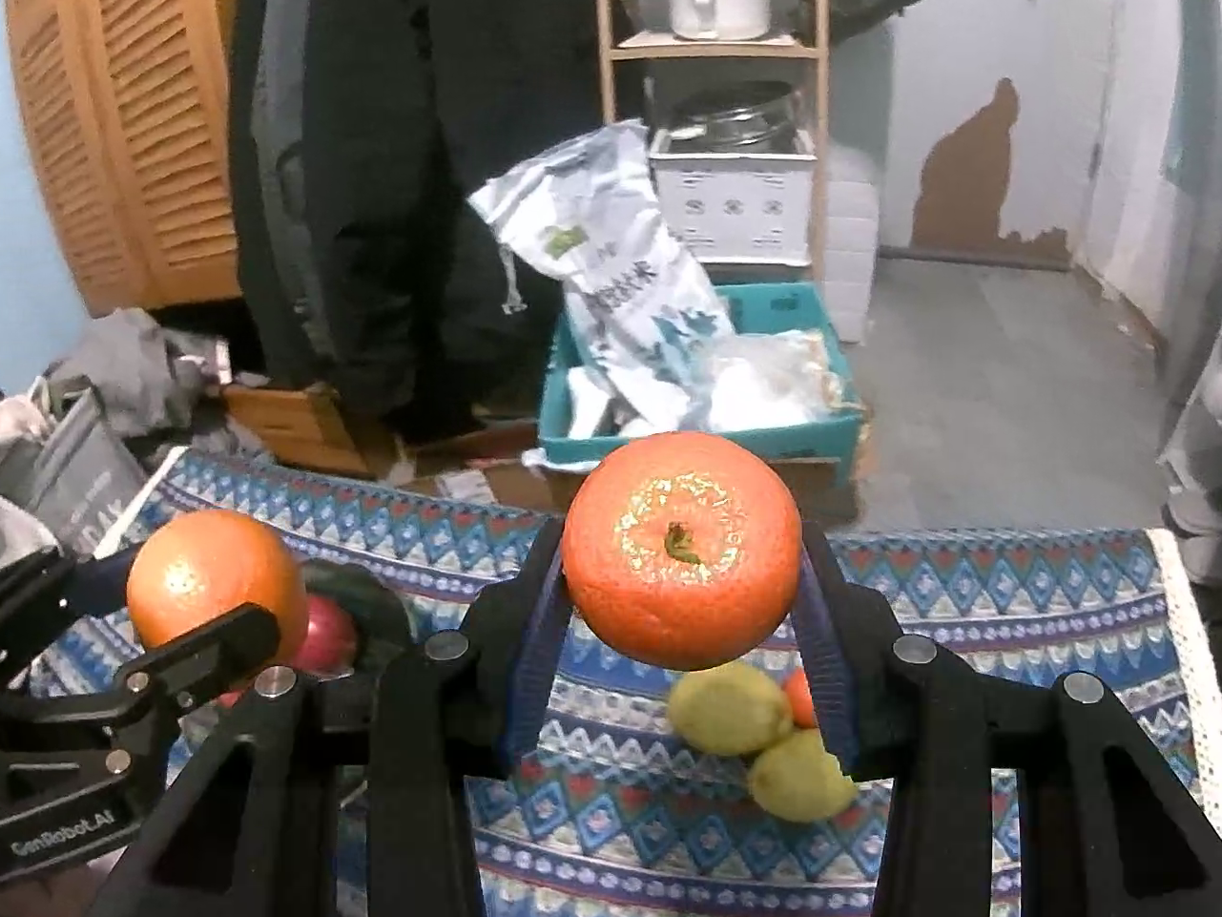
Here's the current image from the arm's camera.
Q1. From the viewpoint of someone facing the lens, which side is the black coat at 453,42 on when compared to the orange at 681,541, right or left?
a: left
b: right
A1. b: right

Q2. To keep a tool well away from the black coat, on which side of the orange at 681,541 should it wait, right or left in the image?
a: right
b: left
A2. a: right

Q3. If this image were a map with north pointing down, which of the orange at 681,541 or the black coat would lie further north?
a: the black coat
b: the orange
A3. b: the orange

Q4. If they were exactly equal in size, which would fill less of the frame: the black coat or the orange at 681,541?
a: the black coat
b: the orange
A4. a: the black coat

